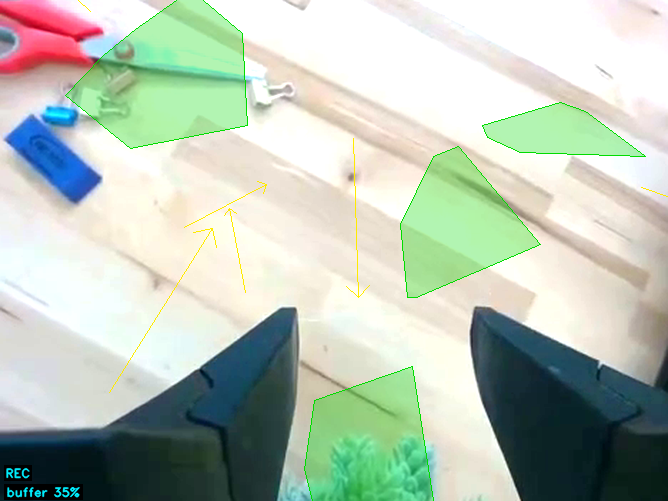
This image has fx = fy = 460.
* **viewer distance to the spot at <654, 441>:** 0.053 m
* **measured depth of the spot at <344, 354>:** 0.242 m
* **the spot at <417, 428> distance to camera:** 0.237 m
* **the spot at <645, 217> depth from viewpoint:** 0.265 m
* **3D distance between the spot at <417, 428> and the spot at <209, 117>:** 0.200 m
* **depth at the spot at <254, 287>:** 0.247 m
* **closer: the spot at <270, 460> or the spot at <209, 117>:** The spot at <270, 460>
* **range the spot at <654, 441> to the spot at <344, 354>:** 0.194 m
